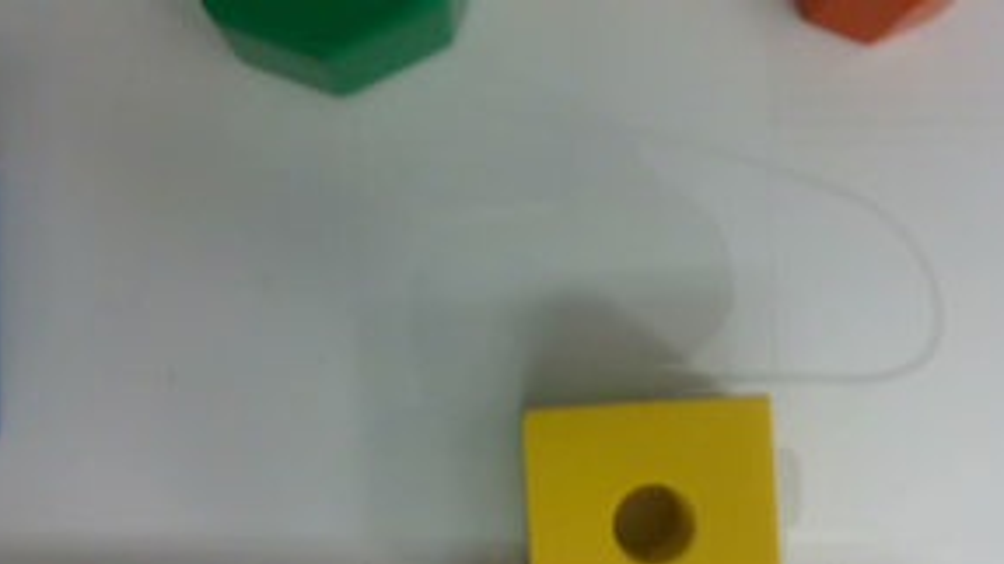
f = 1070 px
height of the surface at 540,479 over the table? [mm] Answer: about 30 mm
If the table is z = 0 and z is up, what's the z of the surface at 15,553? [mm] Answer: about 0 mm
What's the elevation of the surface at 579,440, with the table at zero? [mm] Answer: about 29 mm
